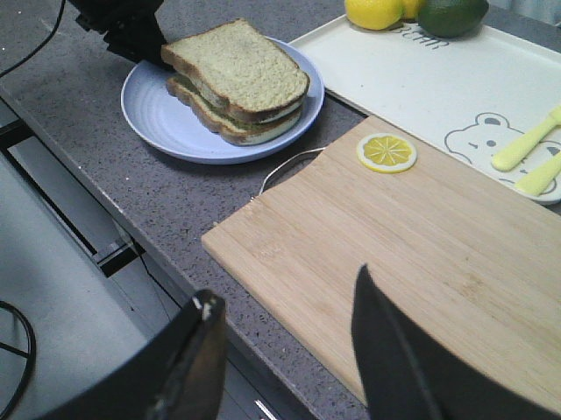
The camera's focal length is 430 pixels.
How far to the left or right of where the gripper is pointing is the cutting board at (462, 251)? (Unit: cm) 14.5 cm to the right
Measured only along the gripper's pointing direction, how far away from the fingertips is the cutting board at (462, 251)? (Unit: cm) 21.8 cm
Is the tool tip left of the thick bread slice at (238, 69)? no
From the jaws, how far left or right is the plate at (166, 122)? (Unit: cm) 13.2 cm to the left
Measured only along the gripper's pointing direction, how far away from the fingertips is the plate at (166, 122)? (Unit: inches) 15.4 in
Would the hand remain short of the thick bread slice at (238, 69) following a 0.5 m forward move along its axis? no
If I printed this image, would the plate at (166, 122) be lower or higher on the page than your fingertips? higher
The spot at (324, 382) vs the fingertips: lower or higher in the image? lower
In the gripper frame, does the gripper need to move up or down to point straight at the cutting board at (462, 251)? down
